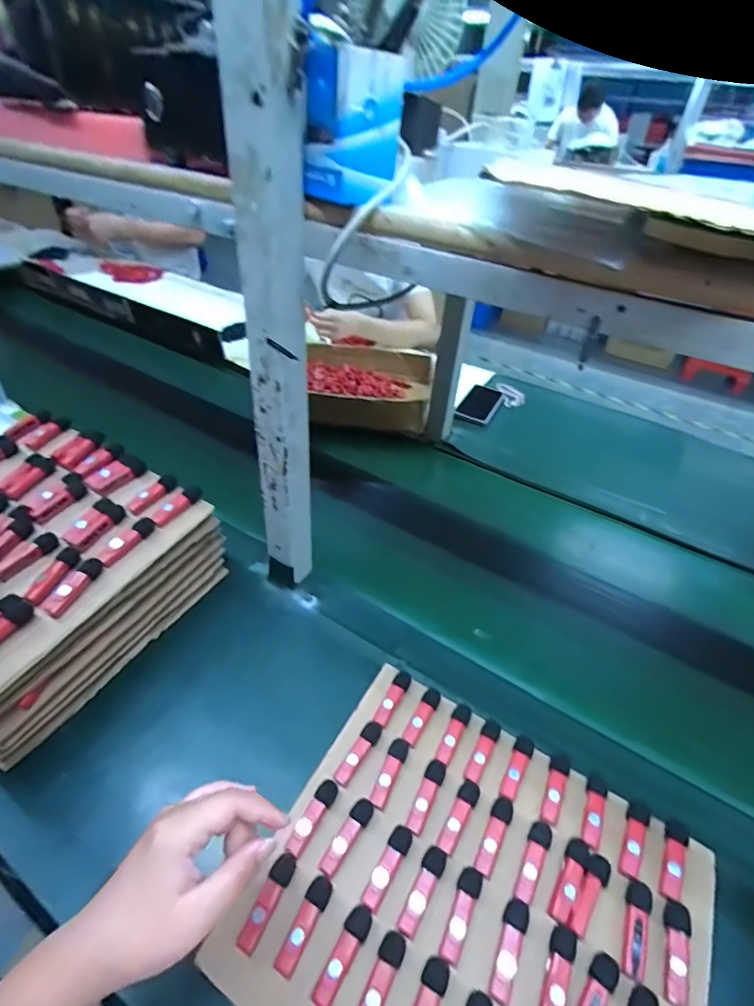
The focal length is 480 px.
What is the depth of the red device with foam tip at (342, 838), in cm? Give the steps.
Edges: (369, 800), (323, 874)
Actual size ~ 7.9 cm
Size in the image = sqrt((369 - 323)**2 + (874 - 800)**2) = 87 px
Distance = focal length * actual size / size in the image = 480 * 7.9 / 87 = 43.6 cm
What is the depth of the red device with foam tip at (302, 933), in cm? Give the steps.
Edges: (327, 877), (279, 973)
Actual size ~ 8.7 cm
Size in the image = sqrt((327 - 279)**2 + (973 - 877)**2) = 107 px
Distance = focal length * actual size / size in the image = 480 * 8.7 / 107 = 39.0 cm
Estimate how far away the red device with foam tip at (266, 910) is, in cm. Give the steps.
Edges: (291, 854), (242, 952)
Actual size ~ 9.1 cm
Size in the image = sqrt((291 - 242)**2 + (952 - 854)**2) = 110 px
Distance = focal length * actual size / size in the image = 480 * 9.1 / 110 = 39.7 cm
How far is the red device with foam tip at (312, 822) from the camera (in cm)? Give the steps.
Edges: (334, 781), (288, 853)
Actual size ~ 7.9 cm
Size in the image = sqrt((334 - 288)**2 + (853 - 781)**2) = 85 px
Distance = focal length * actual size / size in the image = 480 * 7.9 / 85 = 44.6 cm
